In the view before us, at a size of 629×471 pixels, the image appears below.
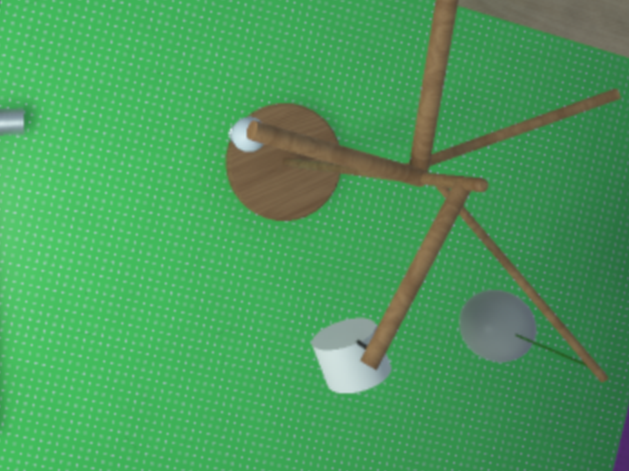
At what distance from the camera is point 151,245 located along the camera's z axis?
0.81 metres

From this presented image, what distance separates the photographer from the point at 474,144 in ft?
1.94

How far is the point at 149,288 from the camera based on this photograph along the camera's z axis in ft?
2.68

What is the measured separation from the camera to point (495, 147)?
929 mm

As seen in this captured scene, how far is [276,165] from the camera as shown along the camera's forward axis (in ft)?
2.73

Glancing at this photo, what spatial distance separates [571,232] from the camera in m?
0.97
